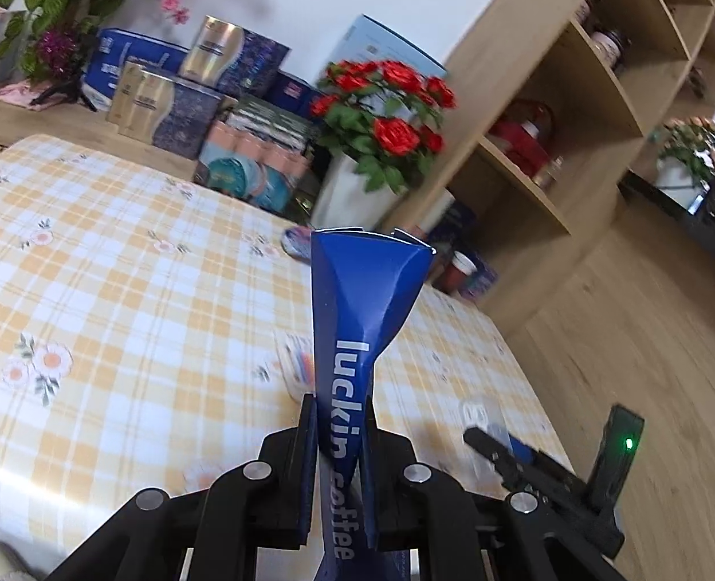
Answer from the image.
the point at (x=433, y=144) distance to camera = 26.8 in
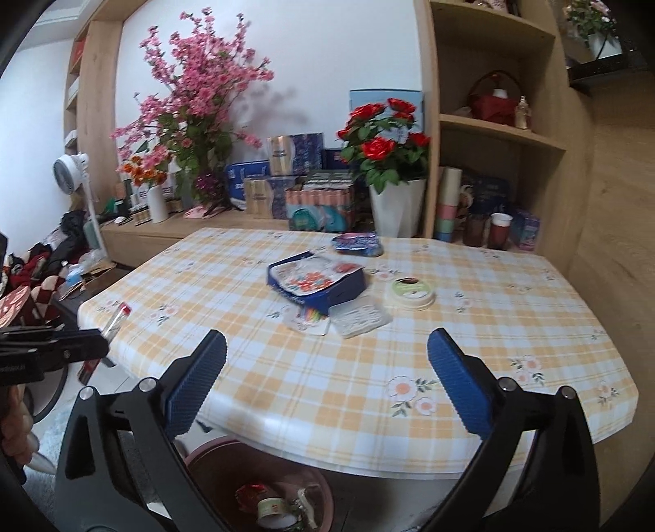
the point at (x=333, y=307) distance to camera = 15.8 in
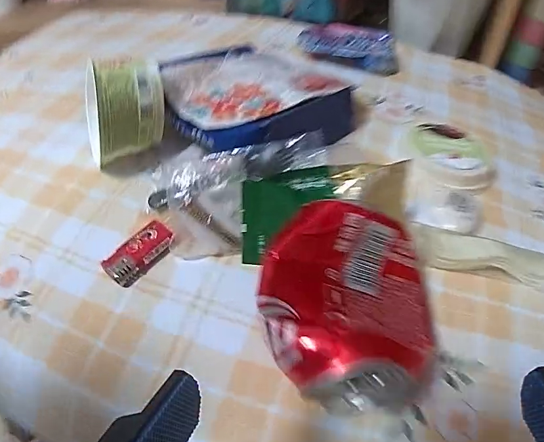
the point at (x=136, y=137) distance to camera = 11.5 in
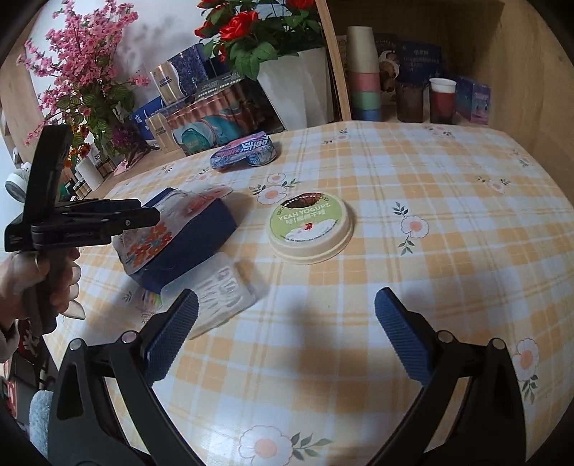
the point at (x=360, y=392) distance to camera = 4.4 in
